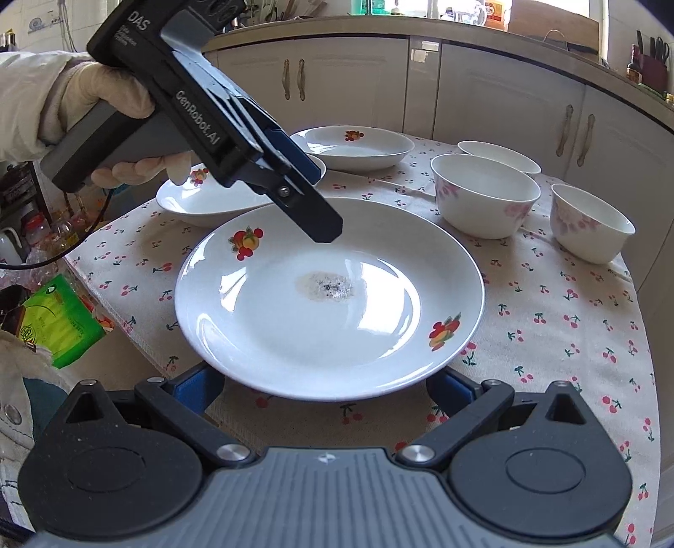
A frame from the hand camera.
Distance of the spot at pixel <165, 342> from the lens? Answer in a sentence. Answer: The spot at pixel <165, 342> lies at roughly 17.2 cm from the camera.
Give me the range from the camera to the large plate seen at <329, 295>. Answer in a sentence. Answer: The depth of the large plate seen at <329, 295> is 19.6 cm.
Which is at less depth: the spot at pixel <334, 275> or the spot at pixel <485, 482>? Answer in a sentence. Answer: Comparing how far the spot at pixel <334, 275> and the spot at pixel <485, 482> are from the camera, the nearer is the spot at pixel <485, 482>.
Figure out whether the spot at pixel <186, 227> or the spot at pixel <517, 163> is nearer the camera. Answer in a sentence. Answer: Comparing the spot at pixel <517, 163> with the spot at pixel <186, 227>, the nearer to the camera is the spot at pixel <186, 227>.
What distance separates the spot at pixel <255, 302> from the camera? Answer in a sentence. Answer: From where the picture was taken, the spot at pixel <255, 302> is about 18.5 cm away.
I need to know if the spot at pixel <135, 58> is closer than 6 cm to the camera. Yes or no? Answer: no
